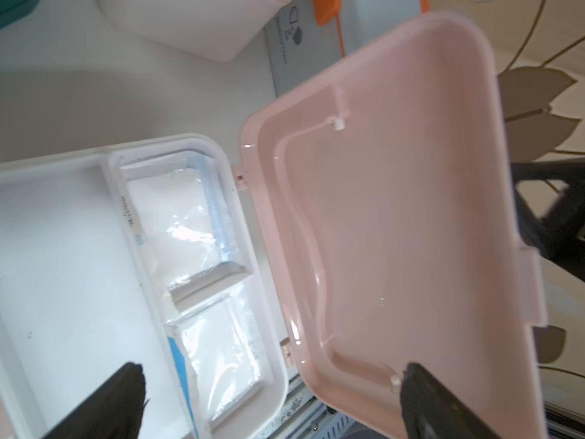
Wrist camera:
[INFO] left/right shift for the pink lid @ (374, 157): right by 6 cm
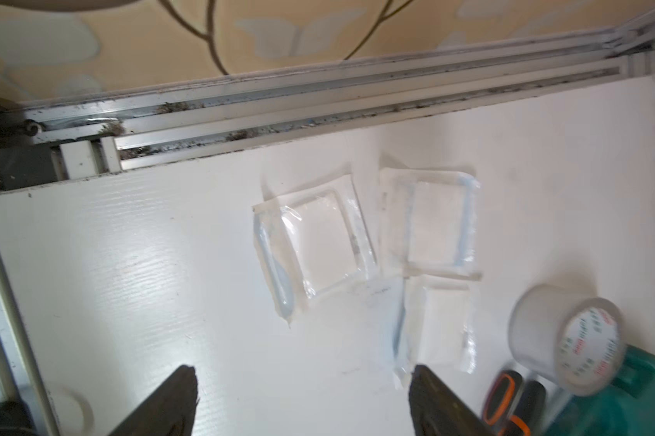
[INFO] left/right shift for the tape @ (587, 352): right by 31 cm
